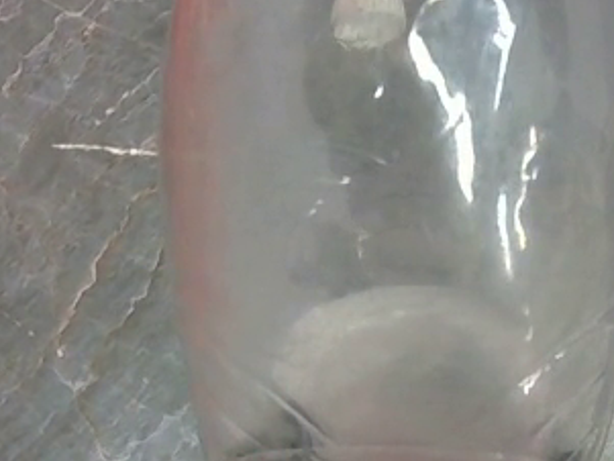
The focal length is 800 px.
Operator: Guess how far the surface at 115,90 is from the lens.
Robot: roughly 36 cm
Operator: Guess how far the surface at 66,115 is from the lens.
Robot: roughly 36 cm
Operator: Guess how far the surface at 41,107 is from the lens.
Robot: roughly 36 cm
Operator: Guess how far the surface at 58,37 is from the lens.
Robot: roughly 37 cm
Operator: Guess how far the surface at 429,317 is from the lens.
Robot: roughly 7 cm
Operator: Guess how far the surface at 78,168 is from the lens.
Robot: roughly 36 cm
